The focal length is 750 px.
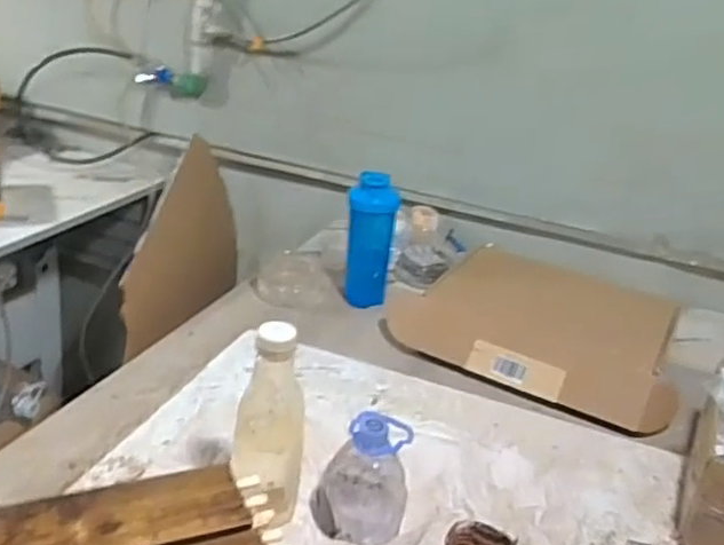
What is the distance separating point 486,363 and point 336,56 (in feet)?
3.017

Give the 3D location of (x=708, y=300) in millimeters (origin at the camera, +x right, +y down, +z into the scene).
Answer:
(657, 52, 1423)

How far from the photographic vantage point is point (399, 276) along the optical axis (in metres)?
1.462

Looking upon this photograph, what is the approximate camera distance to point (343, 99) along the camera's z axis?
1748mm

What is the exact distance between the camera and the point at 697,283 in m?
1.436

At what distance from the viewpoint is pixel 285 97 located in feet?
5.548

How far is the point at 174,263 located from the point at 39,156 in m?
0.790

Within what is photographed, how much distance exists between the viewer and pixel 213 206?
1.544m

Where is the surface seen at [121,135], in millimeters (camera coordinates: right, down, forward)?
(-597, -342, 1868)

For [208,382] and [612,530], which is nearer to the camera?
[612,530]

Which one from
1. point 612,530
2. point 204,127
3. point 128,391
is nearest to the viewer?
point 612,530

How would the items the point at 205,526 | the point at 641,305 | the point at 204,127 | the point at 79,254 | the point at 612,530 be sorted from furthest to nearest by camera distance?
1. the point at 79,254
2. the point at 204,127
3. the point at 641,305
4. the point at 612,530
5. the point at 205,526

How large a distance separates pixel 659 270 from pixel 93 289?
1430 mm

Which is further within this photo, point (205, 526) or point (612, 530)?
point (612, 530)

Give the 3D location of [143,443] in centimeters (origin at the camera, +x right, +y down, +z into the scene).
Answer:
(-26.8, 20.8, 93.9)

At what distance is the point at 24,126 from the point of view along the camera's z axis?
1.901 m

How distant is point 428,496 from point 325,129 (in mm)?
1082

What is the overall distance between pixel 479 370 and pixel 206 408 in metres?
0.390

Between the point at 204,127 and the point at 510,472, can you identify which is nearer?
the point at 510,472

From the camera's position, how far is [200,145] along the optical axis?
1.470 metres

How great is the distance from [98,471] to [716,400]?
733mm

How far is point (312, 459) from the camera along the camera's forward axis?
0.930m

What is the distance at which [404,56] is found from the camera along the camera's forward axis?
168.4cm
